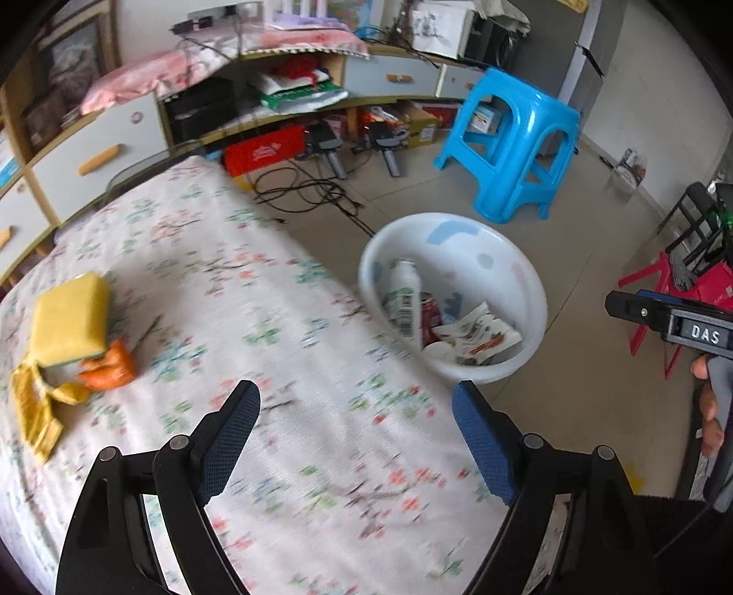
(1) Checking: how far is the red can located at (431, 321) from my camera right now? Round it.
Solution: approximately 34 centimetres
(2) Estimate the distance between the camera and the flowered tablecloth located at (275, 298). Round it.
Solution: approximately 21 centimetres
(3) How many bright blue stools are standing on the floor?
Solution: There is one bright blue stool on the floor.
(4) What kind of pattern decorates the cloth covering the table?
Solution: The cloth has a pattern of small flowers and leafy sprigs on a pale background.
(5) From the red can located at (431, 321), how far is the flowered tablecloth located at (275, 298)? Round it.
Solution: approximately 20 centimetres
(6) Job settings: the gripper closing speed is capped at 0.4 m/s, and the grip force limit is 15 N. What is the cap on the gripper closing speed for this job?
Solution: 0.4 m/s
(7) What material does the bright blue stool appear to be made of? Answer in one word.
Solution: Plastic
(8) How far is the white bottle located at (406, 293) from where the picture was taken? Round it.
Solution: approximately 27 centimetres
